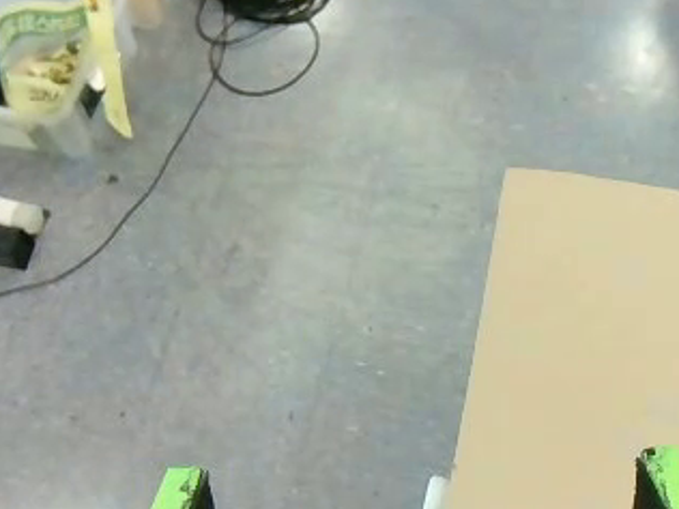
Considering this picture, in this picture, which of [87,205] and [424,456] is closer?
[424,456]

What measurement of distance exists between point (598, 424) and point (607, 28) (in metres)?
1.524

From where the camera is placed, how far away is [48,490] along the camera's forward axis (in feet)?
4.710

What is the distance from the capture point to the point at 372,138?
1.663m

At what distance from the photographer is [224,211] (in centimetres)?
164.1

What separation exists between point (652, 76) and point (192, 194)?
3.466ft

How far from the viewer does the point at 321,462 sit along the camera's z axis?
138.5 centimetres

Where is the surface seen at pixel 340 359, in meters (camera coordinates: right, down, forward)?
(0.000, 0.199, 1.466)

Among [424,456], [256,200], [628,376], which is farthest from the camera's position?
[256,200]

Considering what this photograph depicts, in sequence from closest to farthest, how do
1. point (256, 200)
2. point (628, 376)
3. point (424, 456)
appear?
point (628, 376)
point (424, 456)
point (256, 200)

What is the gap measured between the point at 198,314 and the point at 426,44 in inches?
31.71

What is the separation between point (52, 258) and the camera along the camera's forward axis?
5.450ft

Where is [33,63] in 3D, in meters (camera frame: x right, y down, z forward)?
(-0.710, -0.430, 1.665)

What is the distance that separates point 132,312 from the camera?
157.1 centimetres

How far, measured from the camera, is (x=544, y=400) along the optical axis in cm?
41.5

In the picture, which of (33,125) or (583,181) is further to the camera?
(33,125)

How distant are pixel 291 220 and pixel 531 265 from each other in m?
1.175

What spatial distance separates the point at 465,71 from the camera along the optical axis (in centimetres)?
170.4

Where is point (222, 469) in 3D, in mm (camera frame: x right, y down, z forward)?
(-222, 397, 1401)

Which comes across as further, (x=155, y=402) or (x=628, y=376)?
(x=155, y=402)

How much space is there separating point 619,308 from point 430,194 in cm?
116.3

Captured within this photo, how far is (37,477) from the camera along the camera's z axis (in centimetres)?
145.2

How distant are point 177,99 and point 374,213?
0.579 m
